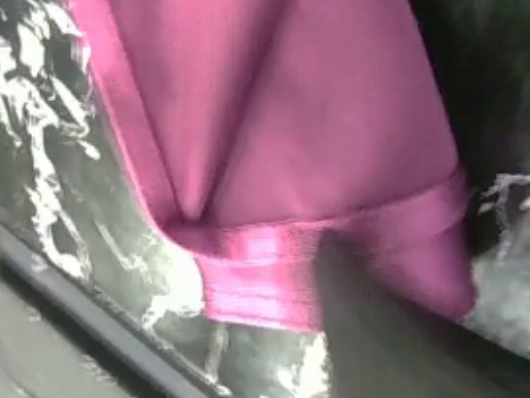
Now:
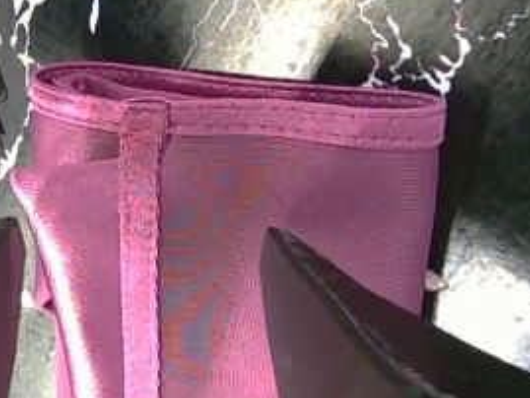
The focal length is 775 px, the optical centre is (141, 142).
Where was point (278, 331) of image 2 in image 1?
on the gripper
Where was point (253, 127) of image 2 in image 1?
out of view
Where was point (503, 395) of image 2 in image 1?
on the gripper
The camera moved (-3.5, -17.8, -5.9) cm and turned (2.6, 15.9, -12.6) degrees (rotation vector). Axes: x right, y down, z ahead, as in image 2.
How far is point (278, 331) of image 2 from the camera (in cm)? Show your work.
In image 1: it moves with the camera, so can't triangulate
Depth ≈ 12.5 cm
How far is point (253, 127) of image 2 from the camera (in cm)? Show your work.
In image 1: out of view, so can't triangulate
Depth ≈ 14.7 cm
